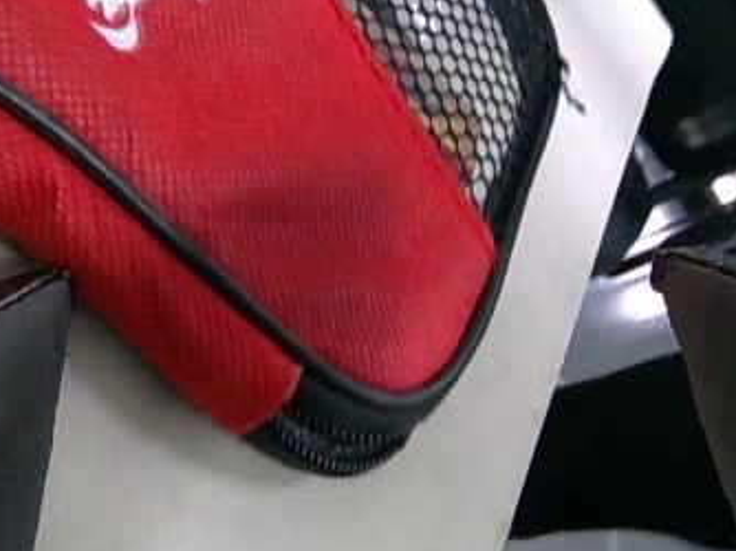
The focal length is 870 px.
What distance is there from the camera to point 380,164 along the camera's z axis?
0.145 m

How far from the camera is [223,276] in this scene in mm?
105

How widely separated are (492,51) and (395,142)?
47 millimetres

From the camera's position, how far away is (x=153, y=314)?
103 millimetres

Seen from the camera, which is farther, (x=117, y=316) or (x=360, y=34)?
(x=360, y=34)

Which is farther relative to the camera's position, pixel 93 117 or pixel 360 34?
pixel 360 34

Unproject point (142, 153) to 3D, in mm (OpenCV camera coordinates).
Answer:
(-28, -15, 102)

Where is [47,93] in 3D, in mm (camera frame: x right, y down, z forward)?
(-36, -21, 93)

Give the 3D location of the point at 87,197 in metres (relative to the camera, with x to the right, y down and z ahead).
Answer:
(-0.032, -0.009, 0.095)

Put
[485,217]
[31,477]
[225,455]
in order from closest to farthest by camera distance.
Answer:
1. [31,477]
2. [225,455]
3. [485,217]

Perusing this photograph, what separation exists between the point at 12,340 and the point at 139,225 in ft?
0.081

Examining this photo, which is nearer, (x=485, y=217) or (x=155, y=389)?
(x=155, y=389)

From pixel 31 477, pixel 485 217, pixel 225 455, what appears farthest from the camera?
pixel 485 217

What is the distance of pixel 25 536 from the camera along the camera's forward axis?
82 millimetres

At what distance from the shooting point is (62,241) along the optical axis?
0.315 feet

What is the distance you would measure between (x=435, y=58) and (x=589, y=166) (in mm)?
147

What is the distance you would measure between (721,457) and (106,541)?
70 millimetres

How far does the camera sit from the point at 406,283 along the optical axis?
0.142m

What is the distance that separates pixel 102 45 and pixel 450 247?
0.243 ft

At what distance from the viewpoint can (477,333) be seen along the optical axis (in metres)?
0.153

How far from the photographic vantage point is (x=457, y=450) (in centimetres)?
17.7

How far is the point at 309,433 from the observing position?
12.4 cm

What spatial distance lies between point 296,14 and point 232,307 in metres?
0.056
